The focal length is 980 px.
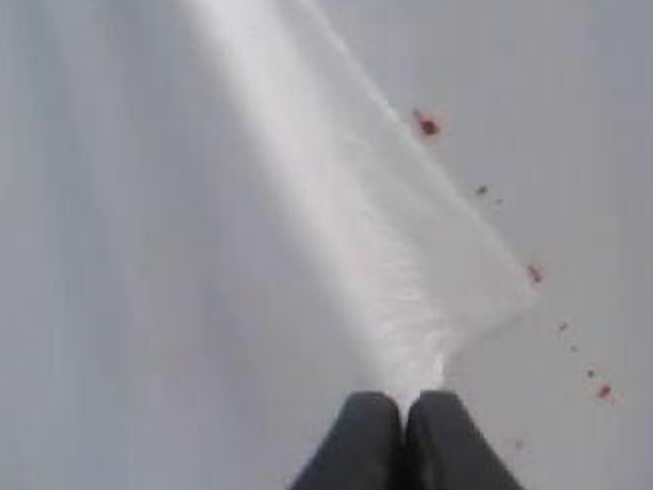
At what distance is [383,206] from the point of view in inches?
27.63

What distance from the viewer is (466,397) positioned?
0.760 metres

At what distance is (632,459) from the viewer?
745 millimetres

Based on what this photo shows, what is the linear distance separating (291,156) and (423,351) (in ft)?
0.551

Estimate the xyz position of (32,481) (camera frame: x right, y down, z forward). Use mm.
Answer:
(-252, 203, 869)

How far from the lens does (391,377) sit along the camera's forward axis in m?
0.669

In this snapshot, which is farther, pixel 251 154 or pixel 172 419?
pixel 172 419

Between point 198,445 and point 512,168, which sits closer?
point 512,168

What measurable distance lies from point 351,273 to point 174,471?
263 millimetres

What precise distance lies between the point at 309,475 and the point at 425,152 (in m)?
0.612

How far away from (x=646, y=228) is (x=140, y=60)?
38.0 centimetres

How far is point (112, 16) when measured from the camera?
2.320 feet

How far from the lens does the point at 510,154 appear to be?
69.4cm

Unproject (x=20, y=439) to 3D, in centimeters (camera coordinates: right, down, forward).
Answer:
(-25.9, 16.5, 85.7)

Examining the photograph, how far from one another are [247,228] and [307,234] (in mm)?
61

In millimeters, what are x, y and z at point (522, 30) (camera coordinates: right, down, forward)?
(135, -147, 668)

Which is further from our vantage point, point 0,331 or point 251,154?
point 0,331

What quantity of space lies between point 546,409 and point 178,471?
0.308m

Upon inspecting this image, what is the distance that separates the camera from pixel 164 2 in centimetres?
68.5

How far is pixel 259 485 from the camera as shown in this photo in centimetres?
80.5

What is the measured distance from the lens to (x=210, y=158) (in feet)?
2.342
